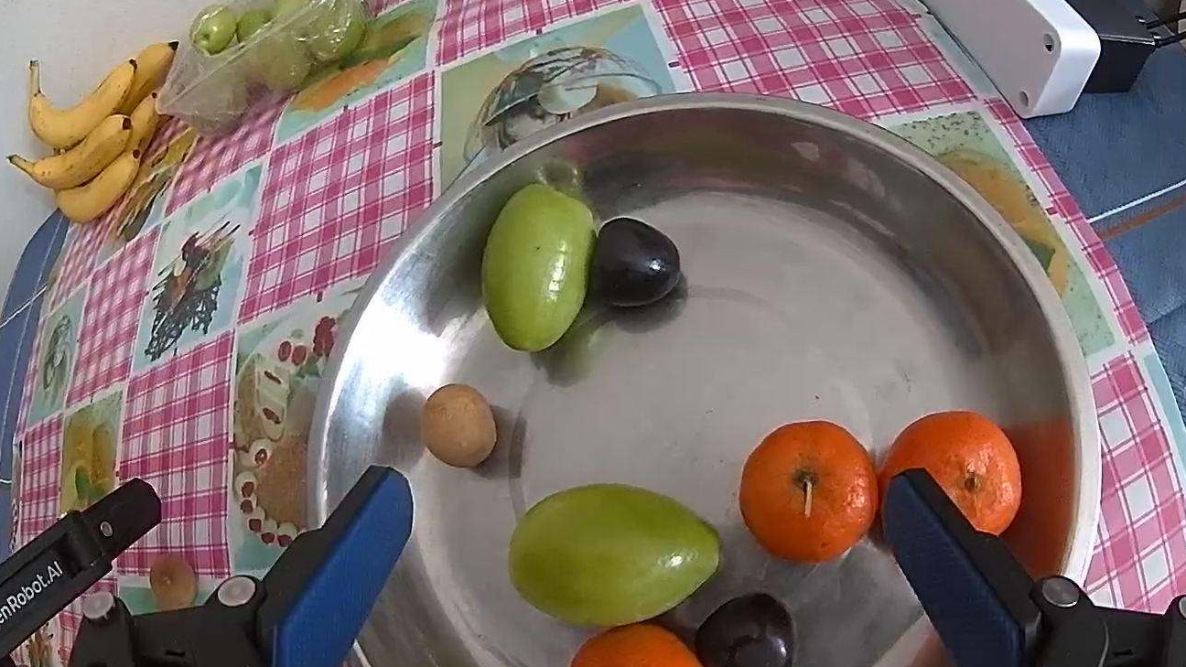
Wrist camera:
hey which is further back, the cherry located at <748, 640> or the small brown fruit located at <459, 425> The small brown fruit
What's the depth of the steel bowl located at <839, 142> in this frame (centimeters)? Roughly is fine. About 17 cm
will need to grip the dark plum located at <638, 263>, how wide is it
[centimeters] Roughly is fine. About 3 cm
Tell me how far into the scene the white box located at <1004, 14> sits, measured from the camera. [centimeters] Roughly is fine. About 18 cm
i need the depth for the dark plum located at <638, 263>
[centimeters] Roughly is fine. About 17 cm
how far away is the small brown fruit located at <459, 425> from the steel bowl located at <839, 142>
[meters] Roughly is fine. About 0.15 m
